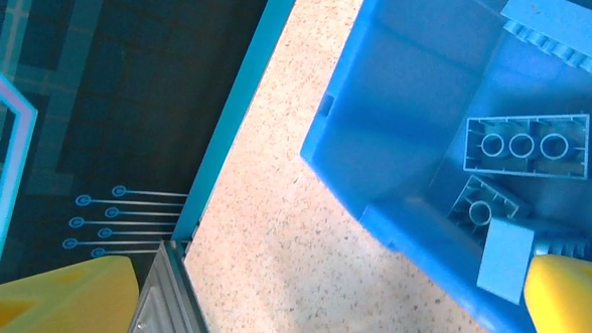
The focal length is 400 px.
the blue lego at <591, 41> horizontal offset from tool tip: 12.6 centimetres right.
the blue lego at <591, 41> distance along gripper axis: 11.8 centimetres.
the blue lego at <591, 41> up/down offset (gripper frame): 2.7 centimetres up.
